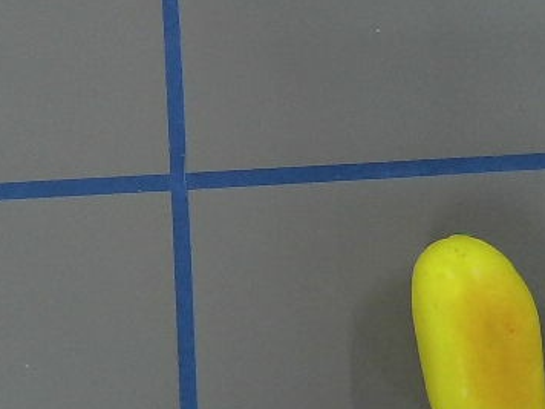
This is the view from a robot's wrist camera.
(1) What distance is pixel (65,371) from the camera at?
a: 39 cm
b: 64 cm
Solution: a
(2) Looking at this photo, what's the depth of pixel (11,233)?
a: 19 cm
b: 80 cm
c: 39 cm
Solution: c
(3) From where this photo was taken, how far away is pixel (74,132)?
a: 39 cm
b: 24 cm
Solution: a
